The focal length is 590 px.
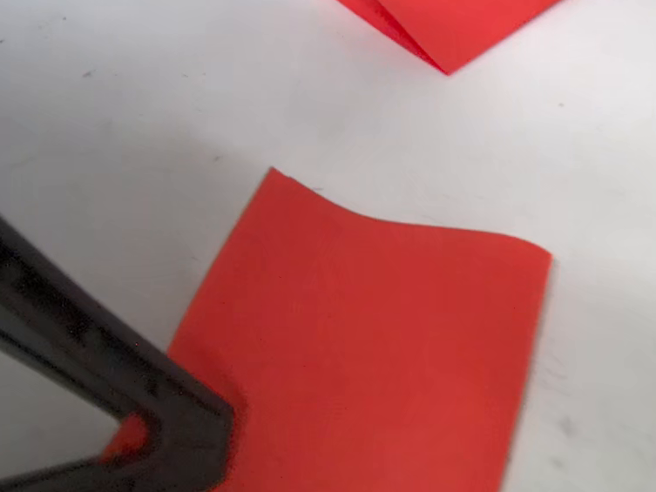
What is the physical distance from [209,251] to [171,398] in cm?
5.5

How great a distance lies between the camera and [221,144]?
0.18 meters

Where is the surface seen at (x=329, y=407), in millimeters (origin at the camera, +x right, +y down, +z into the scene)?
(1, 31, 121)

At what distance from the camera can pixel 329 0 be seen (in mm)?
225

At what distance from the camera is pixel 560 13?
0.20 metres

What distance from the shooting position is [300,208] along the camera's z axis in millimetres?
157

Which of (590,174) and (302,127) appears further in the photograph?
(302,127)

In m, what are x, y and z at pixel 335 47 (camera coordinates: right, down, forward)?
(0.005, -0.061, 0.205)

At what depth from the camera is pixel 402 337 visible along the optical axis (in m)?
0.13

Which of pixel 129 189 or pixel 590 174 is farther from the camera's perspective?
pixel 129 189

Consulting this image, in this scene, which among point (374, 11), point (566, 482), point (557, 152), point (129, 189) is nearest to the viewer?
point (566, 482)

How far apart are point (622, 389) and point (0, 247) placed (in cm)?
10.8

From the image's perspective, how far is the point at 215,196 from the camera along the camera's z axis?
0.17m

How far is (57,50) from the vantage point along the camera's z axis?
22.7 cm

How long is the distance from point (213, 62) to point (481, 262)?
11.8 centimetres

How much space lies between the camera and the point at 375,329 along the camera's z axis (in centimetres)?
13.0

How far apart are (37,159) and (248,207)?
0.07 metres

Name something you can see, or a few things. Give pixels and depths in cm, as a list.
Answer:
- folded red paper (345,417): 11.9 cm
